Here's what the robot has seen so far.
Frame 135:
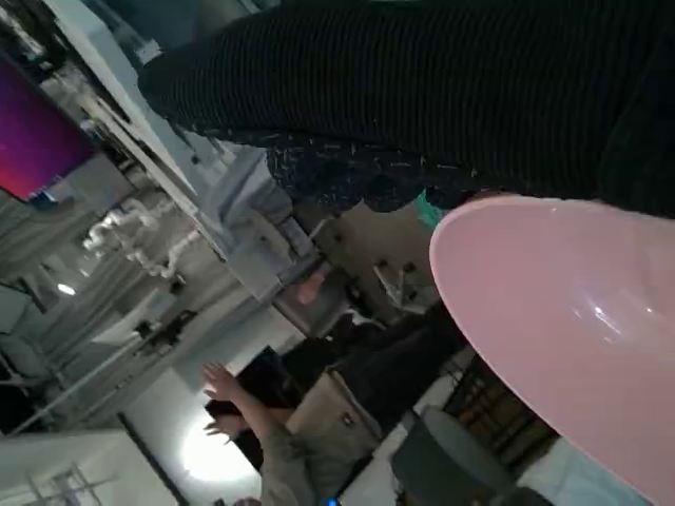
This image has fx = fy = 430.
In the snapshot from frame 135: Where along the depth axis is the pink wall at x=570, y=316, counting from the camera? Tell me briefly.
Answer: 182 millimetres.
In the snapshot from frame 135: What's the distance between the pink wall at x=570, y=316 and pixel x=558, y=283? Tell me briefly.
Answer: Straight line: 20 millimetres.
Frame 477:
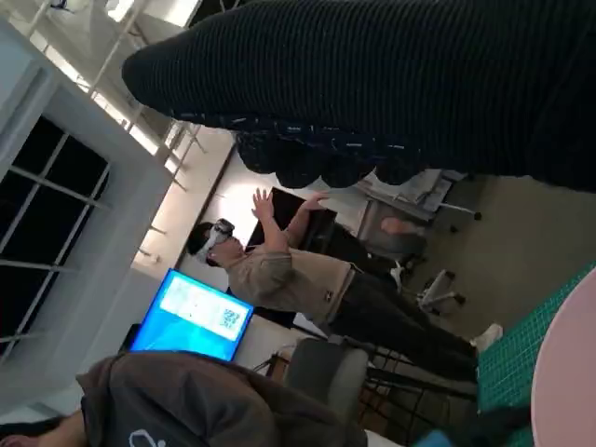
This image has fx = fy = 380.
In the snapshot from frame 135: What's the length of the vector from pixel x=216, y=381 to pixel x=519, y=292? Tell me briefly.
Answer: Approximately 1523 millimetres.
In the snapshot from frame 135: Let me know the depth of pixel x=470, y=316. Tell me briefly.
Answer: Close to 178 millimetres.
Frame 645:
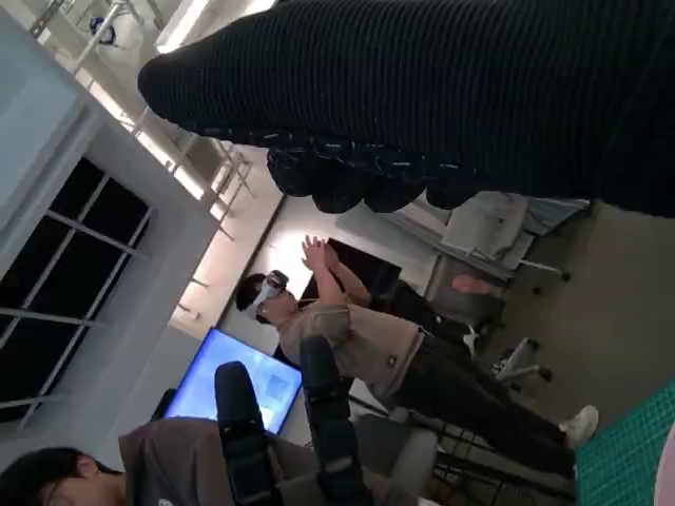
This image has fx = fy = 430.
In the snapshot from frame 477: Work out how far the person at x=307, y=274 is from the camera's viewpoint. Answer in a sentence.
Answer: The depth is 1377 millimetres.
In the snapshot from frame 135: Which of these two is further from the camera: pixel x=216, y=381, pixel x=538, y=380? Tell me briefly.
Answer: Probably pixel x=216, y=381.
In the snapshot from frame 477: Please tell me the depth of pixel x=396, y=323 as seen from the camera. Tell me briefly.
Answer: Somewhere near 1417 millimetres.
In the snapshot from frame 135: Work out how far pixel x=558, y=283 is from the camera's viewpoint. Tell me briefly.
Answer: 173 millimetres, roughly.
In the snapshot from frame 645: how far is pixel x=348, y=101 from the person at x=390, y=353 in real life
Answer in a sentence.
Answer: That's roughly 1306 millimetres.
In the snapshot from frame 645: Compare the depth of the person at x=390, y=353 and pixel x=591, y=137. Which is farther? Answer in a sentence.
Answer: The person at x=390, y=353 is more distant.
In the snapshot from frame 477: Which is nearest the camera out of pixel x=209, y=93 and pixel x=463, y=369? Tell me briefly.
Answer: Should be pixel x=209, y=93.
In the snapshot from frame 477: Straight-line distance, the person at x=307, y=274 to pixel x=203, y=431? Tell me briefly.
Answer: Approximately 814 millimetres.
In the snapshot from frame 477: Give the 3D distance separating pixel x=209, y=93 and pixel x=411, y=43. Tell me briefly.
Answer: roughly 46 millimetres
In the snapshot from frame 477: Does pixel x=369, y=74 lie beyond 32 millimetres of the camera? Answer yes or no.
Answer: Yes
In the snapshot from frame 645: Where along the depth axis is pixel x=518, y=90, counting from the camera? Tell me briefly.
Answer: Depth: 67 millimetres.
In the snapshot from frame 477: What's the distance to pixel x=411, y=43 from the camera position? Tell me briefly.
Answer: Close to 70 millimetres.
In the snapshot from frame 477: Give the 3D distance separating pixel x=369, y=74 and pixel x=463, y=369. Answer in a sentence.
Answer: I get 1724 millimetres.
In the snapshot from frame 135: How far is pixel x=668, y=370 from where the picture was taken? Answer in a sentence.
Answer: I'd say 171 millimetres.
